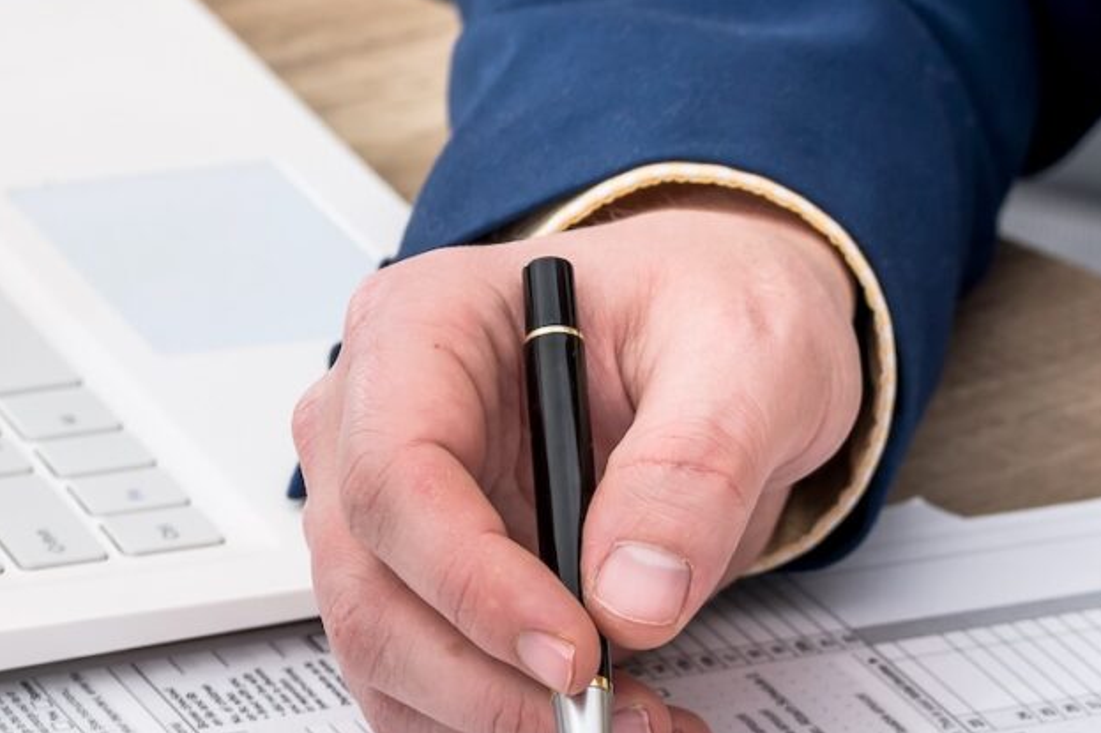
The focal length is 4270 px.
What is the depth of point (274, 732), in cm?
76.5
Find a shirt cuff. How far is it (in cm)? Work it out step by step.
Location: (866, 324)
Edge pixels: (670, 165), (870, 484)
Apparent size = √((870 - 670)² + (484 - 165)²) = 377 px
Actual size ≈ 7.3 cm
Depth = focal length × actual size / apparent size = 4270 × 7.3 / 377 = 82.7 cm
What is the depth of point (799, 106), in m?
0.85
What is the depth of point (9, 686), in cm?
77.6
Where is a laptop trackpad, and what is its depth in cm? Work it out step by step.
Location: (204, 253)
Edge pixels: (9, 198), (356, 285)
Apparent size = √((356 - 9)² + (285 - 198)²) = 358 px
Actual size ≈ 7.7 cm
Depth = focal length × actual size / apparent size = 4270 × 7.7 / 358 = 91.8 cm
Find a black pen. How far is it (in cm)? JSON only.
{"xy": [566, 553], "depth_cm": 73.8}
